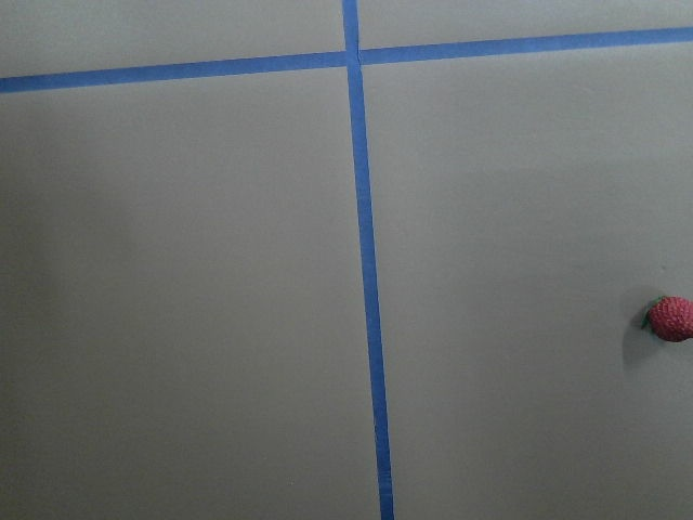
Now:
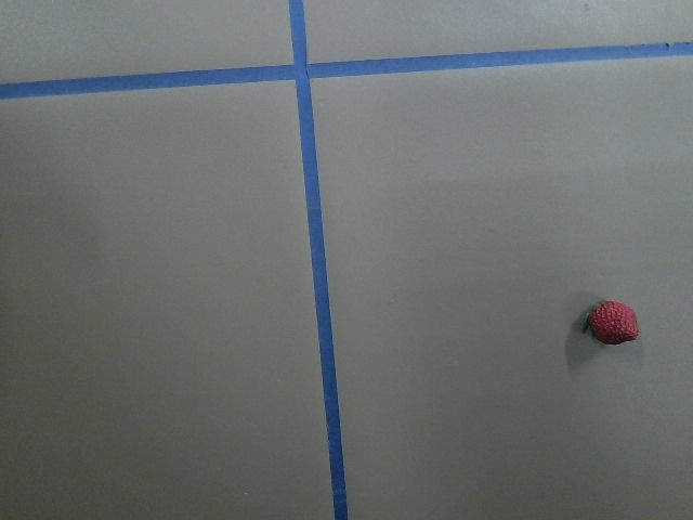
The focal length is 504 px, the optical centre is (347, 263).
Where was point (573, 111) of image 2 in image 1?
[636, 96]
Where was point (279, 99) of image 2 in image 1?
[330, 86]
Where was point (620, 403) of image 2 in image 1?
[680, 403]
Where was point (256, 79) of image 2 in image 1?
[306, 66]
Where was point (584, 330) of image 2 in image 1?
[643, 327]
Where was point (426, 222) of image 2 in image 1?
[478, 213]
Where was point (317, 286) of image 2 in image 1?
[366, 278]
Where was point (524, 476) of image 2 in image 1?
[576, 475]
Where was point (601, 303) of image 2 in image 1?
[662, 299]
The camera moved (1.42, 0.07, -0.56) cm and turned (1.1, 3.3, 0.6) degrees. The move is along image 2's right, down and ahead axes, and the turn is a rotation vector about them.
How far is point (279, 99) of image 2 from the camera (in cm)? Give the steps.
Same point in image 1: (330, 86)
Lens distortion: small
Corrected for the turn = (330, 86) rotated by (-1.1, -3.3, -0.6) degrees = (299, 97)
Parallax in x = 299 - 279 = 20 px
Pixels from centre = 299 - 347 = -48 px
Depth = (focal length * move right - pixels from centre * move ahead) / parallax = (504 * 1.42 - (-48) * (-0.56)) / 20 = (715.68 - 26.88) / 20 = 688.8 / 20 = 34.4 cm
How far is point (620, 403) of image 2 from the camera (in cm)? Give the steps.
Same point in image 1: (680, 403)
Lens distortion: small
Corrected for the turn = (680, 403) rotated by (-1.1, -3.3, -0.6) degrees = (643, 405)
Parallax in x = 643 - 620 = 23 px
Pixels from centre = 643 - 347 = 296 px
Depth = (focal length * move right - pixels from centre * move ahead) / parallax = (504 * 1.42 - 296 * (-0.56)) / 23 = (715.68 - (-165.76)) / 23 = 881.44 / 23 = 38.3 cm
